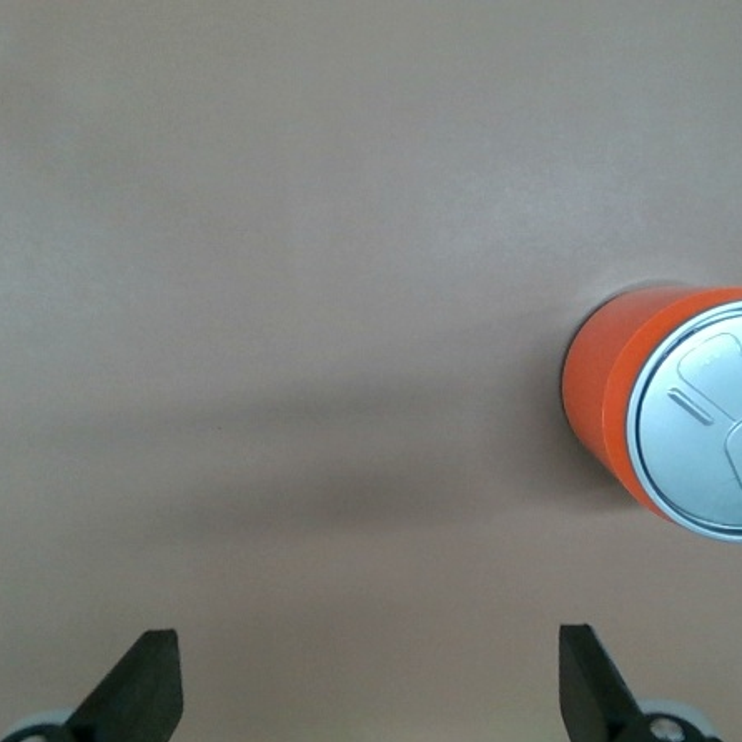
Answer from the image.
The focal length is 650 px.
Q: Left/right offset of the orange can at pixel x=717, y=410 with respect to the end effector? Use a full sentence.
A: The lateral offset of the orange can at pixel x=717, y=410 from the gripper fingertips is 21.9 centimetres to the right.
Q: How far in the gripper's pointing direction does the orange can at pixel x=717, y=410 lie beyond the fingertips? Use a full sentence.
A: The along-axis distance from the fingertips to the orange can at pixel x=717, y=410 works out to 27.2 centimetres.
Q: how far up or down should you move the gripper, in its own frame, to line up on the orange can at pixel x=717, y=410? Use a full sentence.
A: Relative to where the jaws point in the wrist view, the orange can at pixel x=717, y=410 is 2.3 centimetres up.
